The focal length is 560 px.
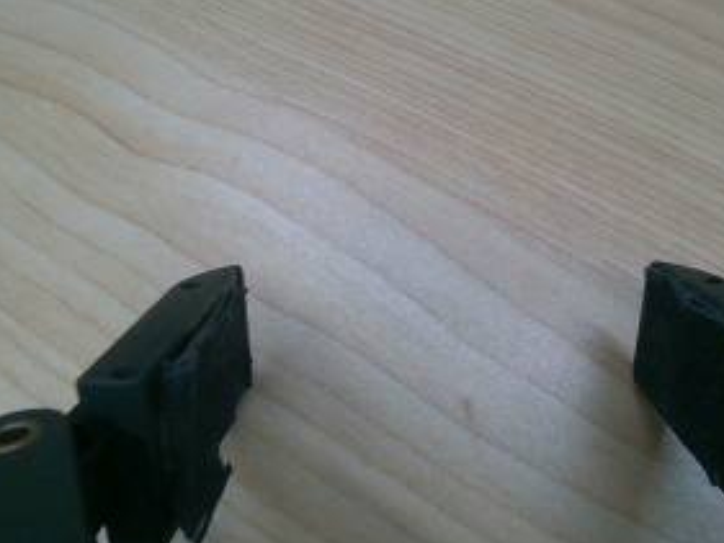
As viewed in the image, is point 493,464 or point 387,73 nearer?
point 493,464

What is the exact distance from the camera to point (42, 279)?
0.12 meters

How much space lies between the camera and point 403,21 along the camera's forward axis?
0.494ft

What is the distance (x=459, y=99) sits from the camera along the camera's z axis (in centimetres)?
13.7

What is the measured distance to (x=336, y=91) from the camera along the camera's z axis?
13.9 cm

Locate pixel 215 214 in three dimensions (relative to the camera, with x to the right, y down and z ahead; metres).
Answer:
(-0.031, -0.012, 0.123)

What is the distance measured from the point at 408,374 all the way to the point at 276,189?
51 mm

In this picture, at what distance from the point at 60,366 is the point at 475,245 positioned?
0.275 ft

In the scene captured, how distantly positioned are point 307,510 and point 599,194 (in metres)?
0.09

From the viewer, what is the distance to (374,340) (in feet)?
0.35

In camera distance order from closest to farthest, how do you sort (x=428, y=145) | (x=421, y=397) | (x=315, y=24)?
(x=421, y=397) < (x=428, y=145) < (x=315, y=24)

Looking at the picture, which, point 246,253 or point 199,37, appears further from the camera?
point 199,37

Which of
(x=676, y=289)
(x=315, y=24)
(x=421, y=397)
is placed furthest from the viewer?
(x=315, y=24)

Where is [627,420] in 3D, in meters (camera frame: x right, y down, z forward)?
(0.048, 0.027, 0.099)

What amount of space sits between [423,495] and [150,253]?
2.85 inches

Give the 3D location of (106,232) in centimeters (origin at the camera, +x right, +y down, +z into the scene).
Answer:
(-5.4, -0.8, 12.1)

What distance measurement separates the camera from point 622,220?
0.12m

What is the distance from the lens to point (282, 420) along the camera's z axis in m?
0.10

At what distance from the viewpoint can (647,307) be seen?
8.8 cm

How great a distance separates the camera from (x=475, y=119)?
0.13 m

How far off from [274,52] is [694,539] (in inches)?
5.49

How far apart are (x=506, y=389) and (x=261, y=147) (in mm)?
77

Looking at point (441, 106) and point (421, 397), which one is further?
point (441, 106)
